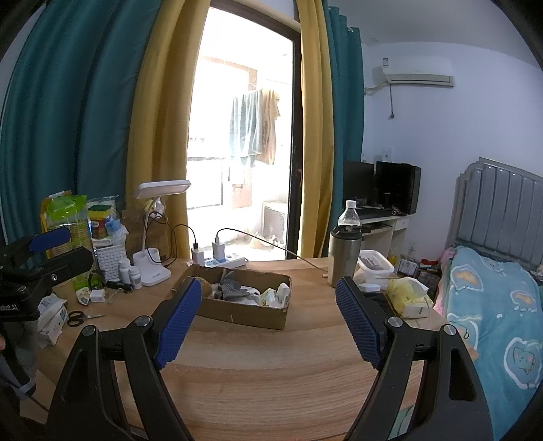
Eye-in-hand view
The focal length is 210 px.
Does the steel tumbler at pixel <343, 256> sit beyond the 66 centimeters mark from the camera? Yes or no?
Answer:
no
Does the desk lamp at pixel <152, 275> sit beyond the 110 centimeters mark from the camera? Yes or no?
Answer:
no
Does the yellow tissue pack at pixel <406, 295> sit beyond the 20 centimeters mark from the camera? Yes or no?
Answer:
yes
Does the shallow cardboard box at pixel <244, 314> sit beyond the 20 centimeters mark from the camera? Yes or no?
Answer:
yes
Does the lidded container at pixel <375, 265> sit beyond the 30 centimeters mark from the camera? Yes or no?
Answer:
yes
Does the surface at <384, 91> sit beyond the 280 centimeters mark from the camera? Yes or no?
Answer:
no
